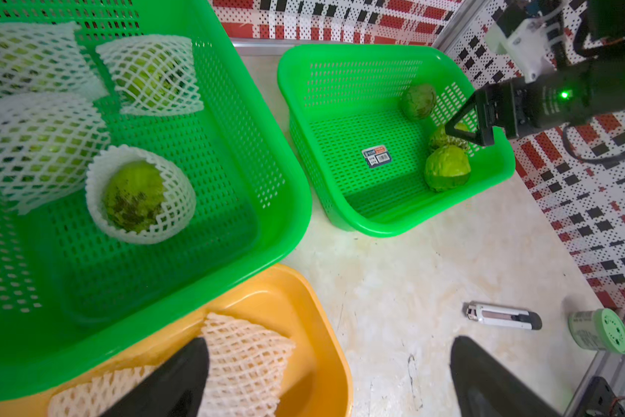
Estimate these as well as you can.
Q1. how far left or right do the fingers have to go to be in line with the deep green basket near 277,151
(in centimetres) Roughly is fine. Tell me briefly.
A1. Just about 5 centimeters to the left.

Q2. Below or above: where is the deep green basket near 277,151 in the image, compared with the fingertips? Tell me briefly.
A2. In the image, the deep green basket near 277,151 is above the fingertips.

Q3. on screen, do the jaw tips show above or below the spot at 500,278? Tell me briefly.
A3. The jaw tips appear below the spot at 500,278 in the picture.

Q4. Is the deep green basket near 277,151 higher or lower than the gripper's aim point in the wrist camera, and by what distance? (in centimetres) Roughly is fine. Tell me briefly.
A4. Around 2 centimeters up, I think.

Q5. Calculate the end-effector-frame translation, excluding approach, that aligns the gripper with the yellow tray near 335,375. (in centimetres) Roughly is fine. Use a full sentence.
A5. The offset is 1 centimeter to the right and 17 centimeters down.

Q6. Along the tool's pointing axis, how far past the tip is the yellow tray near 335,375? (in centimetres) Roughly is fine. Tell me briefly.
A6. 9 centimeters more.

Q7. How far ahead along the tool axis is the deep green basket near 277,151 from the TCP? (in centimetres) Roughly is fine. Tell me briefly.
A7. Roughly 20 centimeters.

